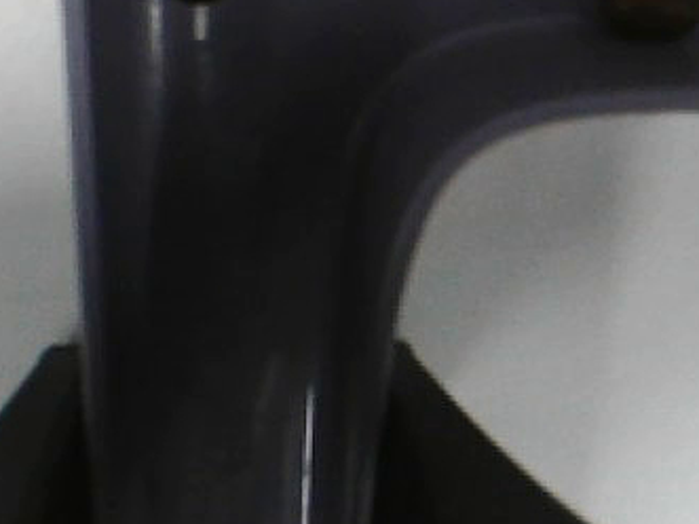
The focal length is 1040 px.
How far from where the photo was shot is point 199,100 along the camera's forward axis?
0.121 metres

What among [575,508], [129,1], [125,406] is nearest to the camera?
[129,1]

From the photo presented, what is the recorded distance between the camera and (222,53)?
0.391 ft

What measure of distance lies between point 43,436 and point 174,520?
0.182 feet

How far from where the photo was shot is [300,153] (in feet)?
0.420

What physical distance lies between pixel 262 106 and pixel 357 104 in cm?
1.2

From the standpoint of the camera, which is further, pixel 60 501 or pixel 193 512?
pixel 193 512

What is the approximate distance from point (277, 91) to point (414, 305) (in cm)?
3.7

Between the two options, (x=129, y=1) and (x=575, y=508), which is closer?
(x=129, y=1)

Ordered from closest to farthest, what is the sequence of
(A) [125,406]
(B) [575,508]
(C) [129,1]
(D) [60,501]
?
(D) [60,501] < (C) [129,1] < (A) [125,406] < (B) [575,508]

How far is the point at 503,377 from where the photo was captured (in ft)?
0.496

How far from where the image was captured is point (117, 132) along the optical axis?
0.399ft

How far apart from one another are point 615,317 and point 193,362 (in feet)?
0.188

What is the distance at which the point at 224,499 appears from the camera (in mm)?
146

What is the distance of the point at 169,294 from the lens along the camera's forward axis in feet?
0.431

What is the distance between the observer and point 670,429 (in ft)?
0.521

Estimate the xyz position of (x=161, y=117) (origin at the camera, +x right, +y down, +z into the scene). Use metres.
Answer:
(-0.022, -0.017, 0.121)

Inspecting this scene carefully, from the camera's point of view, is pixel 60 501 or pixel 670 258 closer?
pixel 60 501

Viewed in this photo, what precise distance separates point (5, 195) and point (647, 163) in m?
0.082

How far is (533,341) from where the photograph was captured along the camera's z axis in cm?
14.9

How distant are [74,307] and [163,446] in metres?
0.022

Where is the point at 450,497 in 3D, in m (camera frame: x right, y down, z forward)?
(0.008, 0.019, 0.089)

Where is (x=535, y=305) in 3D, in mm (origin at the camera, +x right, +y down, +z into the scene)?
(25, 6, 146)
